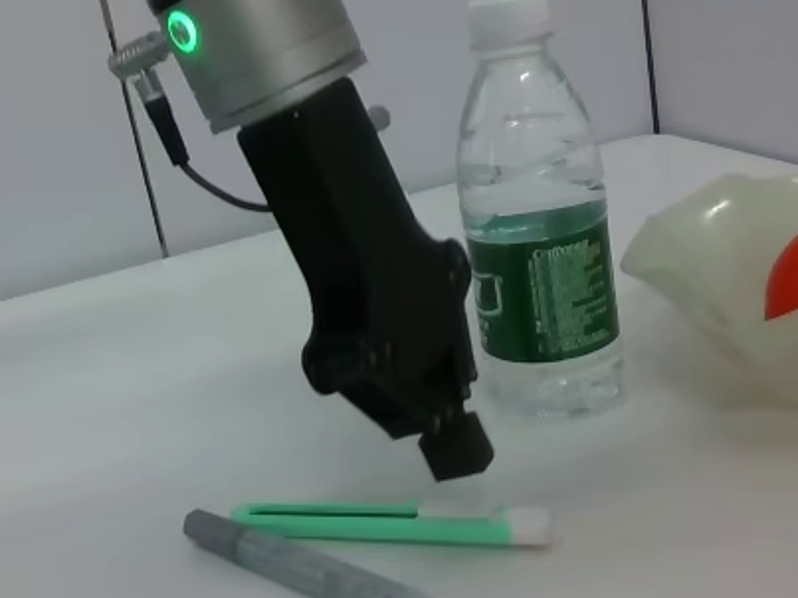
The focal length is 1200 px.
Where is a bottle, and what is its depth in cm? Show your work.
Position in the image: (529, 163)
Endpoints: (461, 212), (605, 196)
Size in pixels = sqrt((605 - 461)^2 + (212 - 196)^2) = 145 px
True size ≈ 5.8 cm
Depth = focal length * true size / size in pixels = 1200 * 5.8 / 145 = 48.0 cm
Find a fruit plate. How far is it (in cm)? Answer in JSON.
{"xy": [705, 252], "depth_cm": 56.9}
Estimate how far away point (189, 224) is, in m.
0.885
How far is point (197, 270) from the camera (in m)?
0.833
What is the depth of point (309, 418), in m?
0.563
